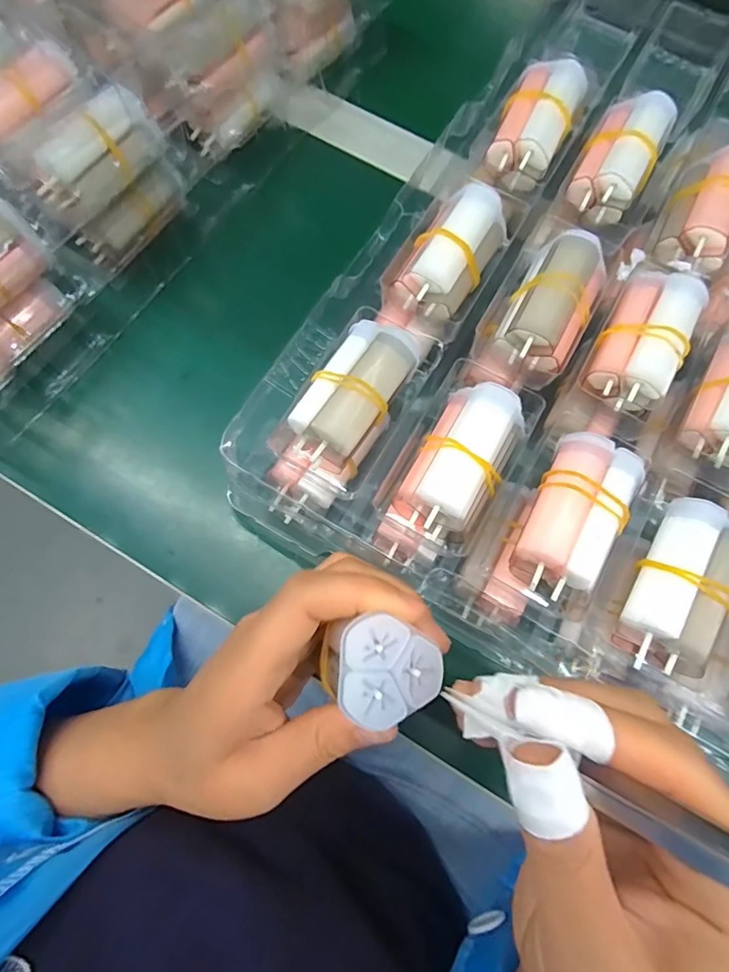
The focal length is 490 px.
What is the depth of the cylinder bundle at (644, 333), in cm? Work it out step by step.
Opposite edges: (686, 271), (617, 411)
Actual size ≈ 7.4 cm
Size in the image = √((686 − 617)² + (411 − 271)²) = 156 px
Depth = focal length × actual size / size in the image = 490 × 7.4 / 156 = 23.2 cm
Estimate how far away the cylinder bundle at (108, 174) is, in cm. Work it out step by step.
Opposite edges: (61, 118), (160, 229)
Actual size ≈ 8.0 cm
Size in the image = √((160 − 61)² + (229 − 118)²) = 149 px
Depth = focal length × actual size / size in the image = 490 × 8.0 / 149 = 26.3 cm
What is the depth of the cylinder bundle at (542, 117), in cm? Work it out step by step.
Opposite edges: (570, 57), (501, 185)
Actual size ≈ 7.8 cm
Size in the image = √((570 − 501)² + (185 − 57)²) = 145 px
Depth = focal length × actual size / size in the image = 490 × 7.8 / 145 = 26.4 cm
